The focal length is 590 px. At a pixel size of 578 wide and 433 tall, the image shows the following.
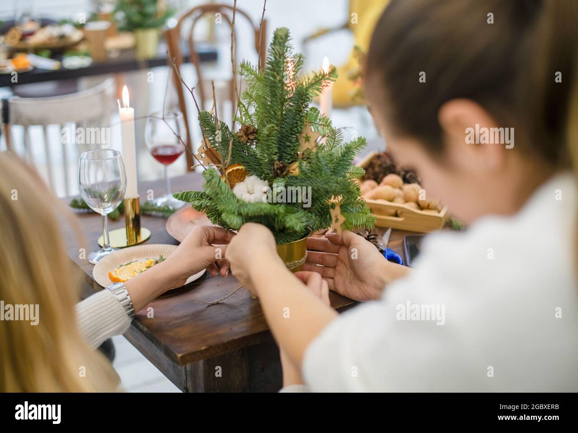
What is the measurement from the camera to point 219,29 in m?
5.51

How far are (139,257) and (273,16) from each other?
15.8 feet

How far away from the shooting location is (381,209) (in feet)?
4.62

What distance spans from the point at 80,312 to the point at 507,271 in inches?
26.2

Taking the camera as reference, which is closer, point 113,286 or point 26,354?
point 26,354

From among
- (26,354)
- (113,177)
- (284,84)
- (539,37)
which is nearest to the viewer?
(539,37)

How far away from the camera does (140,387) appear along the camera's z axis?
79.0 inches

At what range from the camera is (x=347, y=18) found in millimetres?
3720

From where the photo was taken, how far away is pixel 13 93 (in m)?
3.66

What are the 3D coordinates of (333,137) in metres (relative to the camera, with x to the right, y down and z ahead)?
(0.08, -0.13, 1.00)

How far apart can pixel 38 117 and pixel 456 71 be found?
1932mm

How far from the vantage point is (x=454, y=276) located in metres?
0.64

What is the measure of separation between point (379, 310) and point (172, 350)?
351mm

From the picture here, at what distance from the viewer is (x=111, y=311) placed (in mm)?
980

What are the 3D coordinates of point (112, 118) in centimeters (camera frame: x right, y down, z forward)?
(-149, -83, 501)

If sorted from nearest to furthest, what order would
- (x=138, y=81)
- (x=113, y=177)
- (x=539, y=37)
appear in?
(x=539, y=37) < (x=113, y=177) < (x=138, y=81)

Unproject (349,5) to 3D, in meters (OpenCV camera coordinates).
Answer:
(0.38, -1.33, 3.75)

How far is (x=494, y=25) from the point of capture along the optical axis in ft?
2.12

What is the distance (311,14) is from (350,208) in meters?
4.89

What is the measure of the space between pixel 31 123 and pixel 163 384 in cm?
107

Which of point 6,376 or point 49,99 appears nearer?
point 6,376

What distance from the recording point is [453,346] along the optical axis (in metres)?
0.63

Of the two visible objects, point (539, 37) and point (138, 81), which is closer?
point (539, 37)
